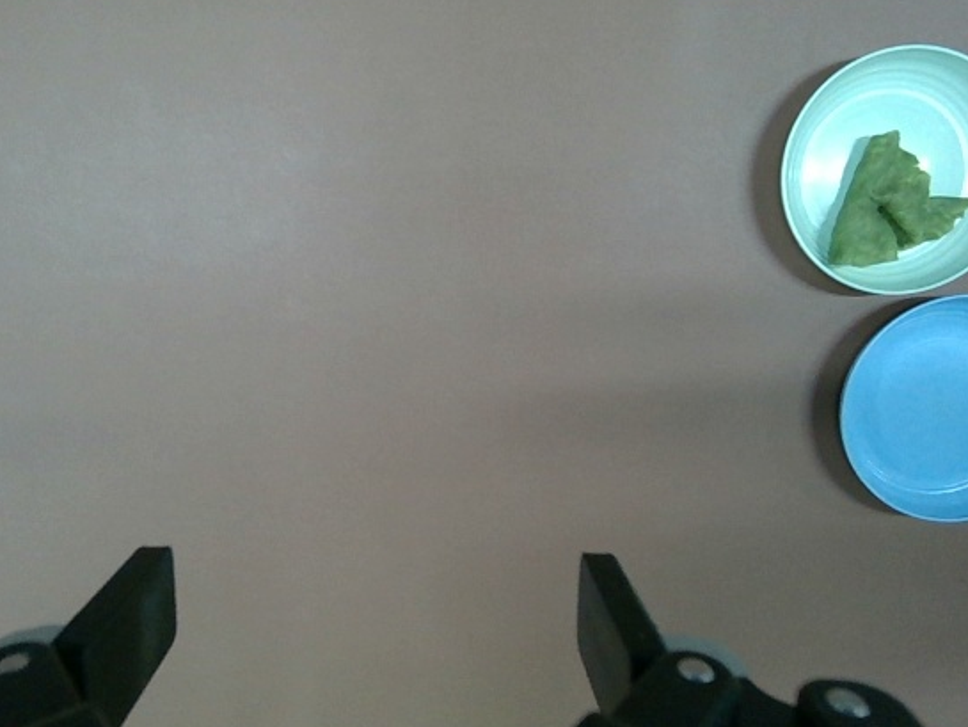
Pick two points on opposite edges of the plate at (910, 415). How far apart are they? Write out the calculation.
Actual size ≈ 18.0 cm
Edge pixels: (912, 310), (912, 514)
Apparent size = 514 - 310 = 204 px
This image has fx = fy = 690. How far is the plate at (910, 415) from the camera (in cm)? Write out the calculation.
Depth = focal length * actual size / apparent size = 690 * 18.0 / 204 = 60.9 cm
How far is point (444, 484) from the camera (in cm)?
61.6
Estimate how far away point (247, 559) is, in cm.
62.8
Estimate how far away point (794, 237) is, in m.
0.566
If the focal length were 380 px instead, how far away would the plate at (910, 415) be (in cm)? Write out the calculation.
Depth = focal length * actual size / apparent size = 380 * 18.0 / 204 = 33.5 cm
